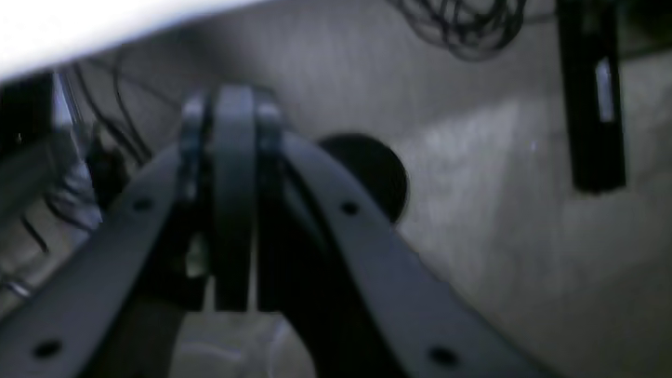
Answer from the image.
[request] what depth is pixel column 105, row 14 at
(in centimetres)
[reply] 12.5 centimetres
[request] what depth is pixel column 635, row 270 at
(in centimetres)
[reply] 114.8 centimetres
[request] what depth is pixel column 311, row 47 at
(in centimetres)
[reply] 83.2 centimetres
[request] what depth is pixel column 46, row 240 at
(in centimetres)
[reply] 79.4 centimetres
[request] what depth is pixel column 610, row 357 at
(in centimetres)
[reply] 119.6 centimetres
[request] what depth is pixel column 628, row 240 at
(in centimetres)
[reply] 112.2 centimetres
